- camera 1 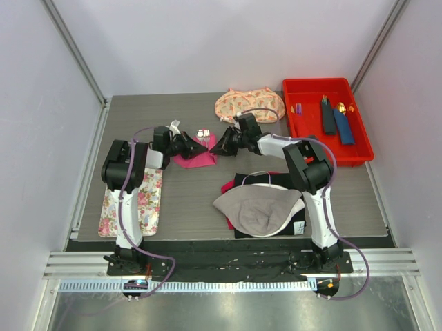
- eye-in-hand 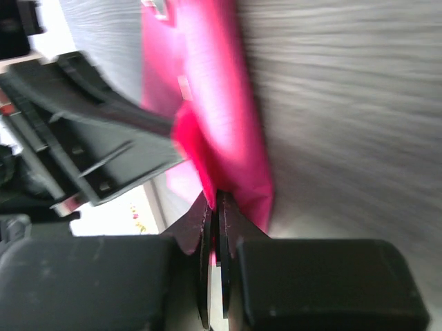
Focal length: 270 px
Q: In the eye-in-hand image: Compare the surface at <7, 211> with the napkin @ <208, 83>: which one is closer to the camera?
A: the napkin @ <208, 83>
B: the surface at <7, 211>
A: A
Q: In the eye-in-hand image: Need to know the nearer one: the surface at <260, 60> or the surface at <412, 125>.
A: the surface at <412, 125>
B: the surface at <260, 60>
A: A
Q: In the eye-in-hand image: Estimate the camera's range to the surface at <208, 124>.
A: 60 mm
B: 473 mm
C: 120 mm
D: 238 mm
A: C
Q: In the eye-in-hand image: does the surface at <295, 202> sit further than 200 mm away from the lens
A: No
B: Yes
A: A
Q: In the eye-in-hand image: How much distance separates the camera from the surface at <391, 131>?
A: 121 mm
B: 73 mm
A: B
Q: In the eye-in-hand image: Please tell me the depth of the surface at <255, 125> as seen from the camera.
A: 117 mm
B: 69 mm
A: A
